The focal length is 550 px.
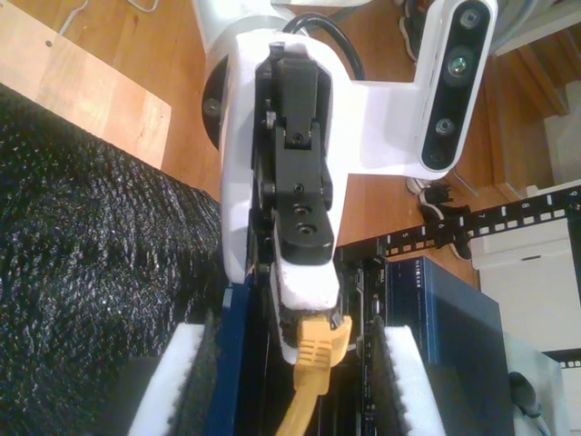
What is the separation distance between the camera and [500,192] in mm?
3256

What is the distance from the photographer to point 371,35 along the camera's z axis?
2.819 metres

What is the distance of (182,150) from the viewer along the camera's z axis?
1774 mm

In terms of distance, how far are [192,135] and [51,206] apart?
134.0 centimetres

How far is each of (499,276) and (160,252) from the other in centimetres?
252.5

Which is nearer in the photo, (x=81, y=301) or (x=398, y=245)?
(x=81, y=301)

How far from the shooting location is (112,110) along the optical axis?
27.28 inches

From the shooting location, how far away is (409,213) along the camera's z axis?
111.61 inches

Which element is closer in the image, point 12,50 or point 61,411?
point 61,411

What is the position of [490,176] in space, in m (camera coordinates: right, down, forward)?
(1.128, -0.230, 3.243)

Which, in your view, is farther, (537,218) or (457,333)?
(457,333)

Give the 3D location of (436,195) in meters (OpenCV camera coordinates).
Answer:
(0.740, -0.108, 2.953)

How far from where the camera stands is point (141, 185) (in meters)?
0.589

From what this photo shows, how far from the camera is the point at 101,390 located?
51.7 cm

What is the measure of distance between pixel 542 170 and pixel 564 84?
1.989 ft

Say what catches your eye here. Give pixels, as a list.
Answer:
- yellow boot (318, 345)
- cable (308, 400)

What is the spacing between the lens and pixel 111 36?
1652 millimetres
